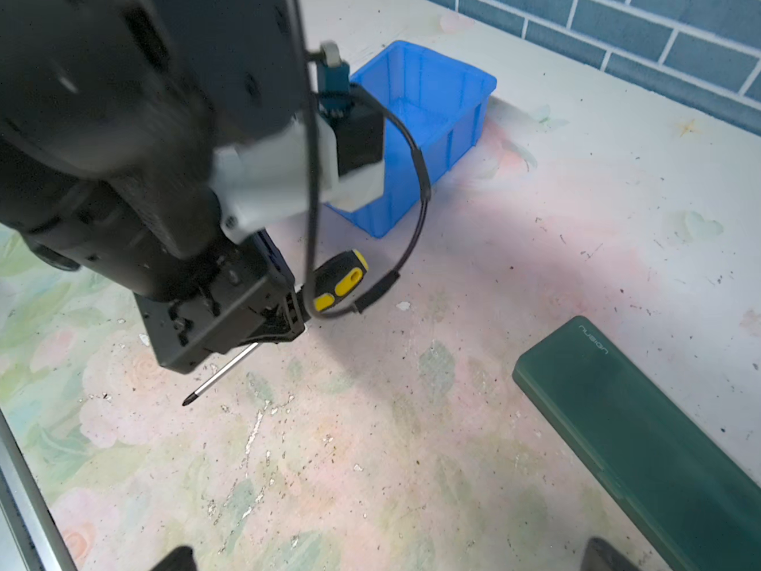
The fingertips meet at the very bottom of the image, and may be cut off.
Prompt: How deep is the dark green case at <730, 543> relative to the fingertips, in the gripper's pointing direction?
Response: It's 9.6cm.

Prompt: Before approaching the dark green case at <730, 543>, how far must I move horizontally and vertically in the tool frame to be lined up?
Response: Move 21.1cm right and 12.4cm down.

